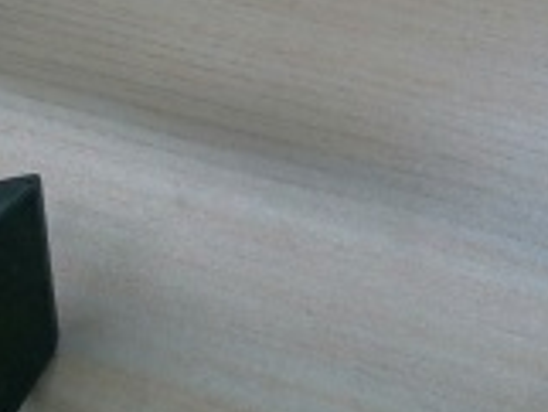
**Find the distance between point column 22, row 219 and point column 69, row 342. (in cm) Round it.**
~3 cm

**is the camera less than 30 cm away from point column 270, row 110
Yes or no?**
yes

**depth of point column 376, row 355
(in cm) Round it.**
~10 cm

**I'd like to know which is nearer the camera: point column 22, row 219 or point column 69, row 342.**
point column 22, row 219

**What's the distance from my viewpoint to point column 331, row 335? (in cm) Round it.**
~10 cm

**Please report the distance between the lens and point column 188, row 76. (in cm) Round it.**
~12 cm

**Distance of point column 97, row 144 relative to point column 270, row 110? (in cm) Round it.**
~3 cm

